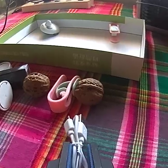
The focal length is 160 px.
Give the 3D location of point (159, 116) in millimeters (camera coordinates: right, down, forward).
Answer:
(81, 32, 154)

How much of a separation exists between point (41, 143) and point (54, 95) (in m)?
0.05

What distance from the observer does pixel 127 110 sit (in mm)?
163

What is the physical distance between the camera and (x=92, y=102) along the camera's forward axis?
16.3cm

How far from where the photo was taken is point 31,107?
0.569ft

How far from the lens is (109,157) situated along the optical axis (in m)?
0.13

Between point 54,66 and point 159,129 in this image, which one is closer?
point 159,129

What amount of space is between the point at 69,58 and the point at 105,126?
10.3cm

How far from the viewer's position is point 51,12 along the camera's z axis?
476 millimetres

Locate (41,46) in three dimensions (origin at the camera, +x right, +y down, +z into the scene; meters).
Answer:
(-0.058, -0.052, 0.210)

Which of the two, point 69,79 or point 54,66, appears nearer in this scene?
point 69,79

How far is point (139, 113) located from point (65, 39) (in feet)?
0.64

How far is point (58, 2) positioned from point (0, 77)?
0.40 m

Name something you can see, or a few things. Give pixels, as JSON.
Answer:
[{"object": "folded white cable", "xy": [77, 140]}]

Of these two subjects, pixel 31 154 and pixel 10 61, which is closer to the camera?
pixel 31 154

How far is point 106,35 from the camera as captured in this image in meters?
0.30

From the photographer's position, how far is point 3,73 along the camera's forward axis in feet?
0.60

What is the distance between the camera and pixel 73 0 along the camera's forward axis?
0.48 m
